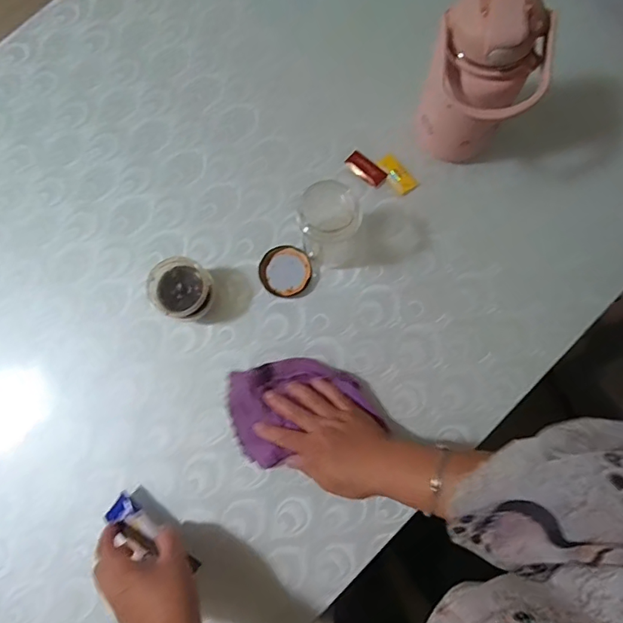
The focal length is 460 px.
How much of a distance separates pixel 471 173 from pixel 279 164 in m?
0.26

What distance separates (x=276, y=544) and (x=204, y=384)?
0.20 meters

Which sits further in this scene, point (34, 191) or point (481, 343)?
point (34, 191)

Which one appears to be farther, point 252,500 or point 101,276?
point 101,276

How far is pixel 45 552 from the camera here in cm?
53.3

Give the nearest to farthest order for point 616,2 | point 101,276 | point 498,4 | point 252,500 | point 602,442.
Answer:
1. point 602,442
2. point 498,4
3. point 252,500
4. point 101,276
5. point 616,2

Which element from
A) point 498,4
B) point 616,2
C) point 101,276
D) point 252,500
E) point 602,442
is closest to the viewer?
point 602,442

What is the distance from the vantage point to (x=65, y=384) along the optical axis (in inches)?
22.48

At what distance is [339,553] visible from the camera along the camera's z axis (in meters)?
0.52

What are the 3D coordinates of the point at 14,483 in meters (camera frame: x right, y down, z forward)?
(-0.352, 0.204, 0.549)

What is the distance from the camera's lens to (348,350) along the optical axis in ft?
1.85

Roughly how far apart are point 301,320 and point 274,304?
1.49 inches

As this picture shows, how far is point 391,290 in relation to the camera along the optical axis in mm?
573

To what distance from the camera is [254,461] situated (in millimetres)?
534

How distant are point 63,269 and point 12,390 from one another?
16.1 centimetres

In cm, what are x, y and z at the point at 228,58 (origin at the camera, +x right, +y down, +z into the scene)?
(-11.8, -35.7, 65.4)

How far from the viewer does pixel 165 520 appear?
0.53 m

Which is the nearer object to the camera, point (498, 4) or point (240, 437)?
point (498, 4)

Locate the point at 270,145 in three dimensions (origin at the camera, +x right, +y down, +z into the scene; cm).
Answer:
(-5.4, -22.1, 61.6)

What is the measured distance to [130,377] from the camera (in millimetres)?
570

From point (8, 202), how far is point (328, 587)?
62.1 cm

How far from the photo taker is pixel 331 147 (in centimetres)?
61.6

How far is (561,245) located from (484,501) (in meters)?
0.36
